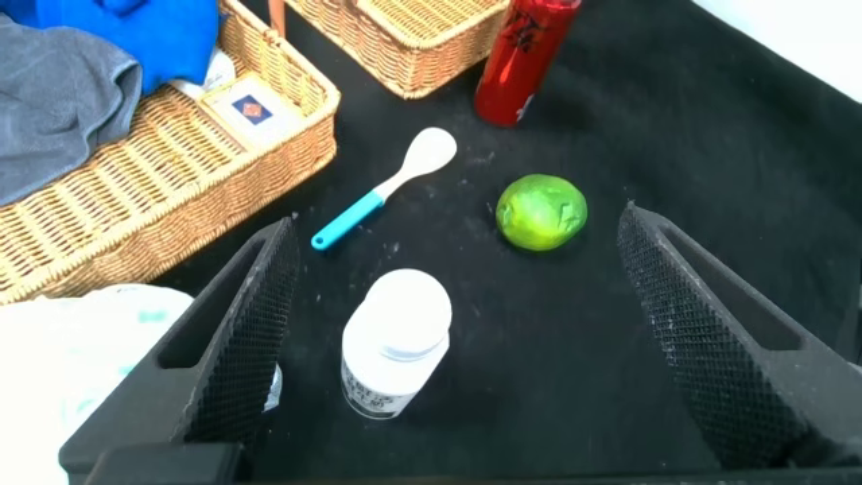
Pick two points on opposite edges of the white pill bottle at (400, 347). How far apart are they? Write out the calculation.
Real size ≈ 4.9 cm
Edges: (353, 315), (433, 369)
Apparent size = sqrt((433 - 353)^2 + (369 - 315)^2) = 97 px
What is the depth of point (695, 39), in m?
0.620
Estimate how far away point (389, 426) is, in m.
0.305
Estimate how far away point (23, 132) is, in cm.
34.7
